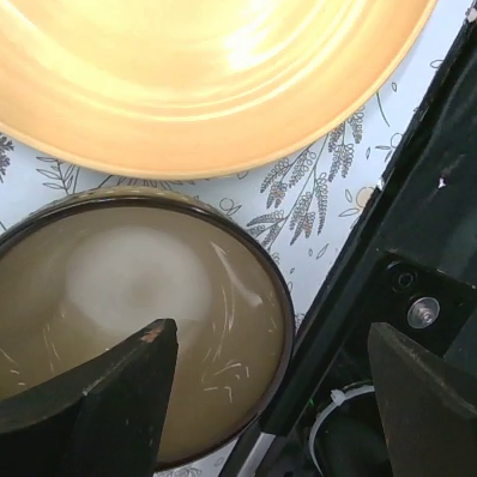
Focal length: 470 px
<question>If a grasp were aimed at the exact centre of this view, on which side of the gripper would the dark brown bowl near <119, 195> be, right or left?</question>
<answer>Left.</answer>
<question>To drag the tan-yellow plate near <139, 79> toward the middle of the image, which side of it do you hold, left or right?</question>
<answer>Right.</answer>
